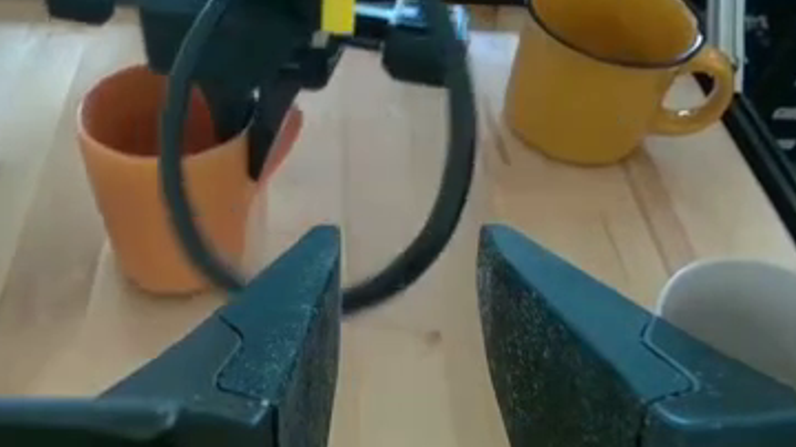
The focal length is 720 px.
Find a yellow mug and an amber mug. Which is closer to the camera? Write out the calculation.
Yellow mug: pixel (611, 34), depth ≈ 49.3 cm
Amber mug: pixel (120, 111), depth ≈ 36.2 cm
Comparison: 36.2 < 49.3
Closer: amber mug
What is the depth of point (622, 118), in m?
0.453
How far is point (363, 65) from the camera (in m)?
0.547
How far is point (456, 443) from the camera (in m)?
0.343
